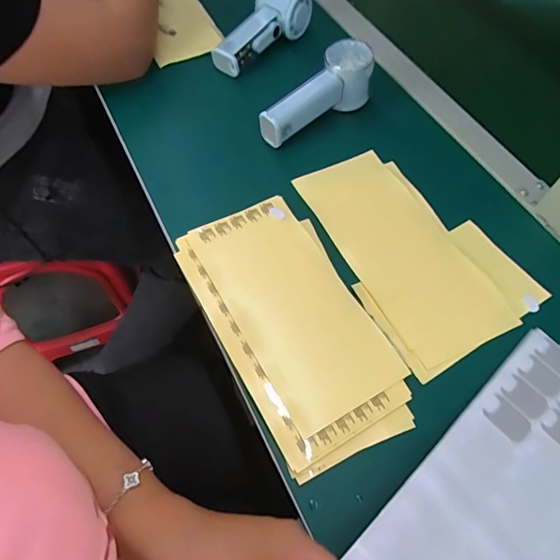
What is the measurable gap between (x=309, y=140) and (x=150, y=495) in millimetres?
556

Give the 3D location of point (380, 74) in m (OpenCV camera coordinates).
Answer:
(0.117, -0.239, 0.493)

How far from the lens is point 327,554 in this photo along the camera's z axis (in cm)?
26.7

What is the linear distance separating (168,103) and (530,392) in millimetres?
540

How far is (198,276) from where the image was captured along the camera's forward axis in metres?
0.385

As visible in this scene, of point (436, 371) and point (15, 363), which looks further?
point (436, 371)

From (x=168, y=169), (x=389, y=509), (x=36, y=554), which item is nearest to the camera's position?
(x=36, y=554)

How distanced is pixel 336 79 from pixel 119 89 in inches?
10.96

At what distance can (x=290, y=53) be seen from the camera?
0.598 m

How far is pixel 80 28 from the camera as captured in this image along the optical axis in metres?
0.463

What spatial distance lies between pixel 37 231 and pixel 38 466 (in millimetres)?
529

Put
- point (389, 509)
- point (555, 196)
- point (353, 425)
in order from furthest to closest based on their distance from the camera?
point (555, 196)
point (353, 425)
point (389, 509)

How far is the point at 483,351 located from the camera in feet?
1.199

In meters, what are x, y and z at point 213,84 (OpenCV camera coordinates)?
(-0.091, -0.267, 0.579)

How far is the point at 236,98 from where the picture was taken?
60.6cm

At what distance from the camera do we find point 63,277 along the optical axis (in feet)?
4.064

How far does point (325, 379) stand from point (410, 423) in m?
0.074

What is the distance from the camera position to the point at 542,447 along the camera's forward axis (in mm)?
320

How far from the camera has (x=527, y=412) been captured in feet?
1.097

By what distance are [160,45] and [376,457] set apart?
22.74 inches

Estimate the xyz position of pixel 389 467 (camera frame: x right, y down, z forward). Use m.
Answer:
(0.082, 0.141, 0.318)

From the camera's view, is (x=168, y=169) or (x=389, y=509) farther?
(x=168, y=169)

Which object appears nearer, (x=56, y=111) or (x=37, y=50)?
(x=37, y=50)
